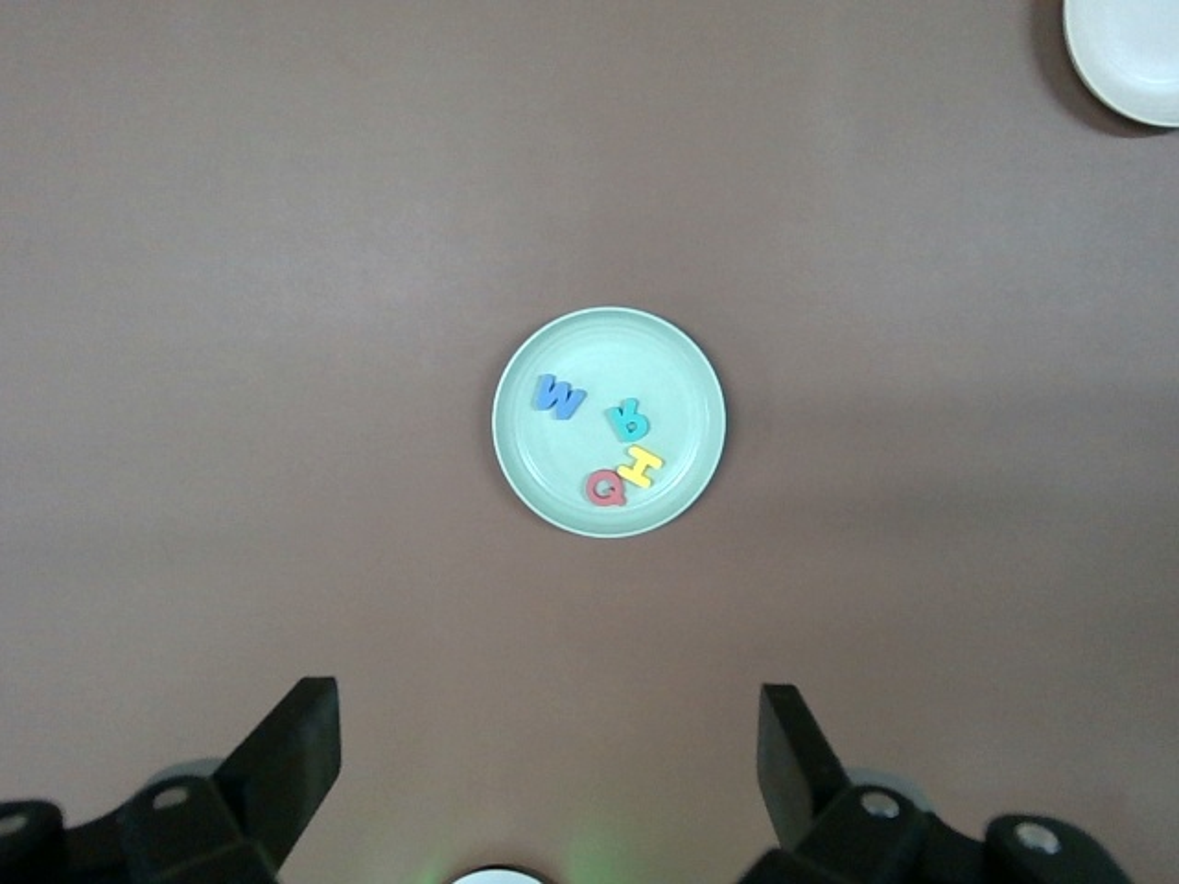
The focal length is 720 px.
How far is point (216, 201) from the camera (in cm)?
60.9
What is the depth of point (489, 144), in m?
0.598
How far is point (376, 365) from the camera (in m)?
0.631
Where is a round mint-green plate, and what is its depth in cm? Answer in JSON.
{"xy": [619, 354], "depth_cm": 62.2}
